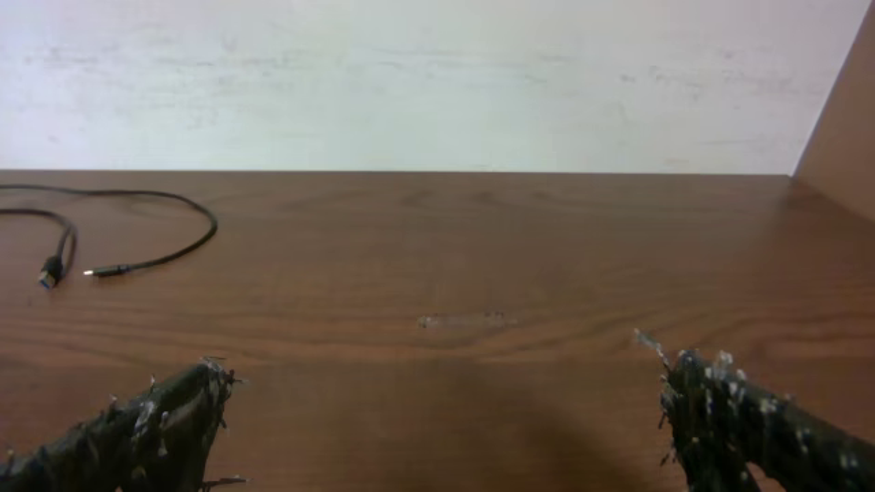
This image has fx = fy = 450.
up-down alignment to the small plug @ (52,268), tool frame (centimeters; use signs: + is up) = -11.0
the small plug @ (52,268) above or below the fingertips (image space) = above
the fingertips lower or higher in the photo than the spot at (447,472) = higher
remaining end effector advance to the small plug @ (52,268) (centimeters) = 27.0
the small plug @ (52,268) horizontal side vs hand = left
